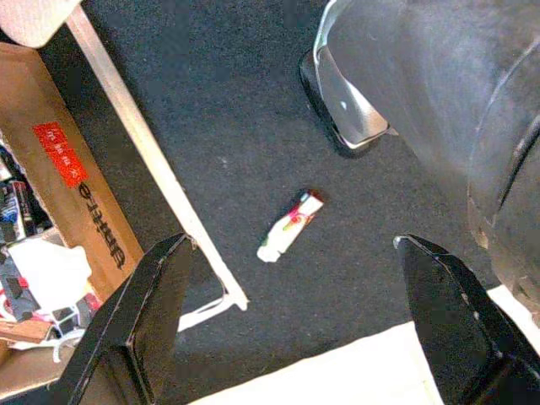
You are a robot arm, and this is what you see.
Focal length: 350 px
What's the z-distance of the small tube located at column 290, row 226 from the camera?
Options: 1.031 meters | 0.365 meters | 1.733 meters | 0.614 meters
0.614 meters
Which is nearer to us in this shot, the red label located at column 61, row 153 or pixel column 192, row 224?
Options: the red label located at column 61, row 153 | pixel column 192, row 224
the red label located at column 61, row 153
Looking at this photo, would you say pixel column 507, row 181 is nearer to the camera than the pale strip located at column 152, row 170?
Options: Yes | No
Yes
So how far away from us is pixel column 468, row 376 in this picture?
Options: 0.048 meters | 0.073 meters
0.073 meters
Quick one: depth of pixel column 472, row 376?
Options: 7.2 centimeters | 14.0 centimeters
7.2 centimeters
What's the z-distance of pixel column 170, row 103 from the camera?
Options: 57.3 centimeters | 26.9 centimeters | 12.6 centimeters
57.3 centimeters
